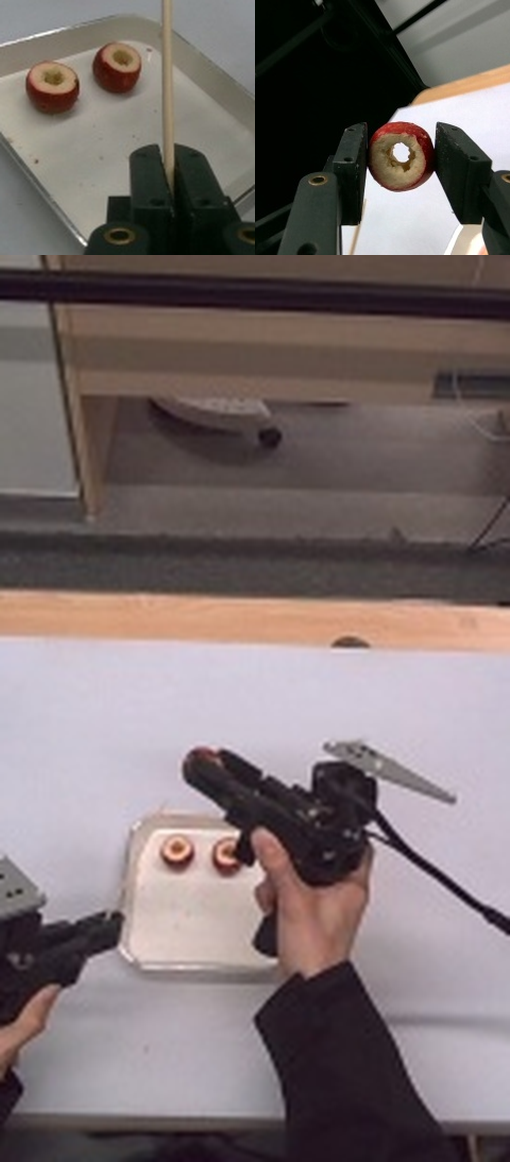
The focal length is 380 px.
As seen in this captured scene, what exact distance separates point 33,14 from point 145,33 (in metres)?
0.083

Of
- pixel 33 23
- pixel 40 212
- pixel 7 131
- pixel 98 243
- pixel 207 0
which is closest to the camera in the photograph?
pixel 98 243

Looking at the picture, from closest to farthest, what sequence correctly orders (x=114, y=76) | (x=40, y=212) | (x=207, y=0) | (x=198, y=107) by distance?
(x=40, y=212)
(x=114, y=76)
(x=198, y=107)
(x=207, y=0)

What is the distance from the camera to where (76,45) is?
0.827 feet

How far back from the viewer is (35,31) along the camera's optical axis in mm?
265

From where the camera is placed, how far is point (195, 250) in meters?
0.075

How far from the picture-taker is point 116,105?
0.748 ft

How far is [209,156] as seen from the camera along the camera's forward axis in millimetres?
219

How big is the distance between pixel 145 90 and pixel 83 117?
5.1 cm

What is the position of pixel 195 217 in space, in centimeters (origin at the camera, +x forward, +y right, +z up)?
(7.5, 1.4, -1.8)

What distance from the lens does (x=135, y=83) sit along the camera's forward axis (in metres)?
0.234

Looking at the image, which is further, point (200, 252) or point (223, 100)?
point (223, 100)

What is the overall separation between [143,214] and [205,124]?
0.167 m

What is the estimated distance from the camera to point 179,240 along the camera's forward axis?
0.267 ft

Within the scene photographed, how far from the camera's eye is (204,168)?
0.094 meters

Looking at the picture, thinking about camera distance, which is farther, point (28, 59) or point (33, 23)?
point (33, 23)

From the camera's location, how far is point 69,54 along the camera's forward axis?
0.250 metres

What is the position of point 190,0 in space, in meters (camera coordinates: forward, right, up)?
(0.355, 0.058, 0.116)

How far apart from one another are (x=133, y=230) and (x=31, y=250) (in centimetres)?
10.1

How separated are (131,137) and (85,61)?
0.068m

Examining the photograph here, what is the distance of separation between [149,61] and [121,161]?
3.75 inches

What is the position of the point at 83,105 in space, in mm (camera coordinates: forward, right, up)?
(222, -26, 12)

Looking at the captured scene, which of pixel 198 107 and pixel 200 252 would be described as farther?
pixel 198 107
